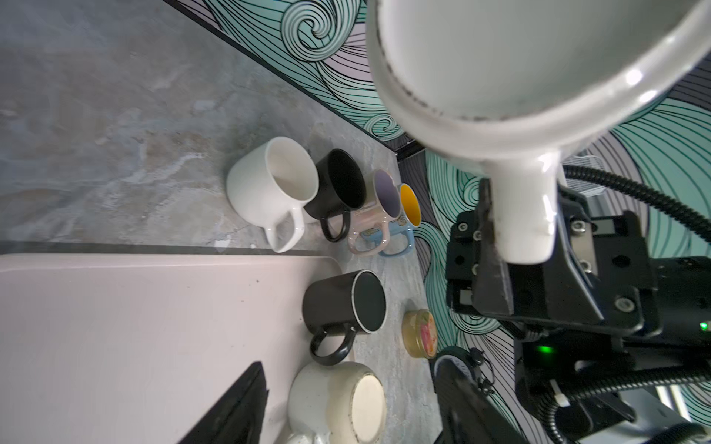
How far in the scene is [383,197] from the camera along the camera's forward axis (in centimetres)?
45.7

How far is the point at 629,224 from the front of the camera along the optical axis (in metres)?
0.14

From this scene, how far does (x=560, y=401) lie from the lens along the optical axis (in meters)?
0.19

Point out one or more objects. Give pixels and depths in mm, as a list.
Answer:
- upside-down black mug [342, 303]: 319 mm
- small jar [419, 332]: 535 mm

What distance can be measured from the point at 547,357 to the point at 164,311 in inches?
13.69

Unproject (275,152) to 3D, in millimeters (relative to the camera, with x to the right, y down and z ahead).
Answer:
(-96, -91, 318)

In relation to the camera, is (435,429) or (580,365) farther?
(435,429)

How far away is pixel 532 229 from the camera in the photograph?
3.04 inches

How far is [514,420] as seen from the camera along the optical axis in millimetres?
614

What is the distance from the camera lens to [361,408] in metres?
0.28

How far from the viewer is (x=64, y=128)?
22.4cm

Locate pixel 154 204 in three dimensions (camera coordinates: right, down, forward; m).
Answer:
(-0.205, -0.024, 0.261)

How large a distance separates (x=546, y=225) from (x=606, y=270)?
0.339ft

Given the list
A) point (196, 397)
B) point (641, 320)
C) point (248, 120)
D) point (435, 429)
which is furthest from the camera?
point (435, 429)

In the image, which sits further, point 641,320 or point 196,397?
point 196,397

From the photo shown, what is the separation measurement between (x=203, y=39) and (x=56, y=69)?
18.7 centimetres

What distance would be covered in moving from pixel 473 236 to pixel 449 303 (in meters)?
0.05

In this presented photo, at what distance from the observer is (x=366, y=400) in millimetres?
286
